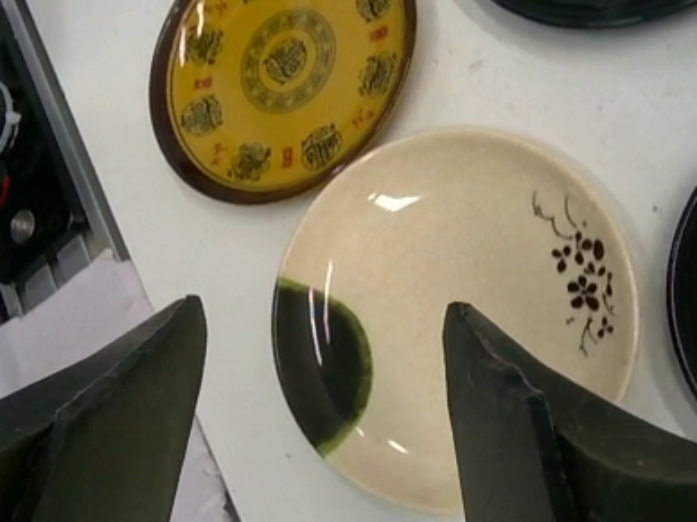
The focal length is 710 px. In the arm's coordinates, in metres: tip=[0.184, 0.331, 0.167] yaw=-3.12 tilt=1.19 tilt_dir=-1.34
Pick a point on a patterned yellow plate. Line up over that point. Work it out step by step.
Patterned yellow plate: pixel (286, 40)
Spot straight below the gripper: (505, 369)
Offset right in the image ≈ -0.100 m
Offset up in the image ≈ 0.164 m
Image right, in the arm's axes = (cos(yaw), sin(yaw)) = (cos(-3.12), sin(-3.12)) = (-1.000, -0.022)
Image up, in the arm's axes = (-sin(yaw), cos(yaw)) = (0.022, -1.000)
Move = offset right × image right + offset up × image up = -0.100 × (-1.000, -0.022) + 0.164 × (0.022, -1.000) = (0.104, -0.162) m
New position = tip + move = (0.184, 0.331) + (0.104, -0.162) = (0.288, 0.169) m
Distance to move = √(0.104² + (-0.162)²) = 0.193 m
Lined up before the move (within 0.02 m)? 0.193 ≥ 0.02, so no
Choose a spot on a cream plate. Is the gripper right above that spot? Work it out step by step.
Cream plate: pixel (482, 219)
Spot straight below the gripper: (505, 369)
Offset right in the image ≈ -0.006 m
Offset up in the image ≈ 0.061 m
Image right, in the arm's axes = (cos(yaw), sin(yaw)) = (cos(-3.12), sin(-3.12)) = (-1.000, -0.022)
Image up, in the arm's axes = (-sin(yaw), cos(yaw)) = (0.022, -1.000)
Move = offset right × image right + offset up × image up = -0.006 × (-1.000, -0.022) + 0.061 × (0.022, -1.000) = (0.007, -0.061) m
New position = tip + move = (0.184, 0.331) + (0.007, -0.061) = (0.191, 0.270) m
Distance to move = √(0.007² + (-0.061)²) = 0.061 m
Lined up (within 0.02 m)? 0.061 ≥ 0.02, so no
